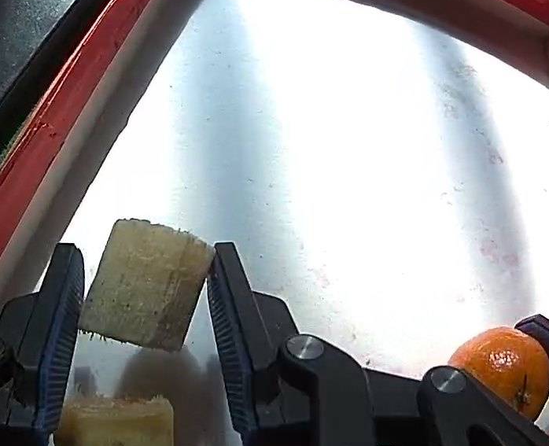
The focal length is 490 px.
What is the depth value of the spot at (19, 11)? Roughly 16.9 cm.
How far apart, point to point, are the spot at (373, 39) and the spot at (204, 169)? Roughly 9.8 cm.
Camera distance of the spot at (373, 39)? Roughly 19.8 cm.
